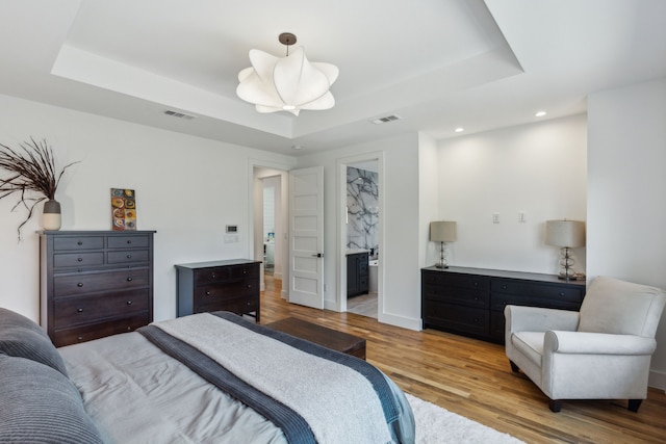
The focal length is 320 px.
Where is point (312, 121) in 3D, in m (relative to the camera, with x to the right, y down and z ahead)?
(-0.25, -1.26, 4.05)

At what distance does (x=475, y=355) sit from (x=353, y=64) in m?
3.00

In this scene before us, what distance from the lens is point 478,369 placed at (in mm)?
2912

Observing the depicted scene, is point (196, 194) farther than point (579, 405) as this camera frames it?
Yes

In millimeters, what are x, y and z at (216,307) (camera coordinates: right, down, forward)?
(-1366, 1005, 3820)

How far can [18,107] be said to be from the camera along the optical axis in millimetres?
2951

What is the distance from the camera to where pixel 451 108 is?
320 cm

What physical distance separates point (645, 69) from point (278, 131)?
350cm

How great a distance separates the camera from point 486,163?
4047 mm

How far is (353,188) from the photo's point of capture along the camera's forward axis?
266 inches

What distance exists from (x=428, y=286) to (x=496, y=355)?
1030mm

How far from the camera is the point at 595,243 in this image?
2.85m

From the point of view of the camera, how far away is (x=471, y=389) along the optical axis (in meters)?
2.56

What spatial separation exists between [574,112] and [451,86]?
1.54 metres

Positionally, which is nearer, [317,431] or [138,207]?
[317,431]

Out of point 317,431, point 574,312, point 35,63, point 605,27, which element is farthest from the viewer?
point 574,312

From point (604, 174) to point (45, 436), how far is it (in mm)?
3763

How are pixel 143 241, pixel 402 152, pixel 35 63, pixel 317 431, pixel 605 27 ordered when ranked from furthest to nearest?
pixel 402 152 > pixel 143 241 > pixel 35 63 > pixel 605 27 > pixel 317 431

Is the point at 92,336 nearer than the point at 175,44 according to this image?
No

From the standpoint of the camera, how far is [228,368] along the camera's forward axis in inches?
59.5

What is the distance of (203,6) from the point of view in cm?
207

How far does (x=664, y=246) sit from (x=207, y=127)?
14.7 feet

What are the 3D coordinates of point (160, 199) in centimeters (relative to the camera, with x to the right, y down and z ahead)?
(-206, -27, 388)
